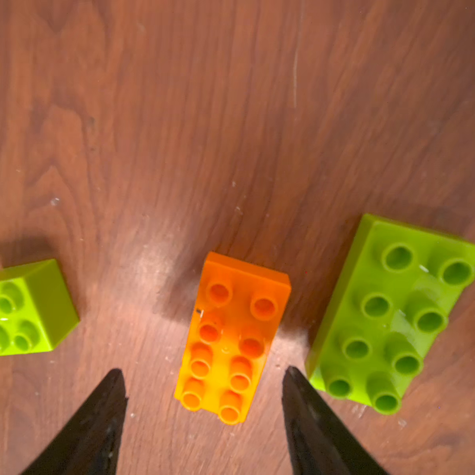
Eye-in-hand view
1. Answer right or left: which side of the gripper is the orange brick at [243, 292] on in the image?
right
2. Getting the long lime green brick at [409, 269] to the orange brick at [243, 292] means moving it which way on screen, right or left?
left
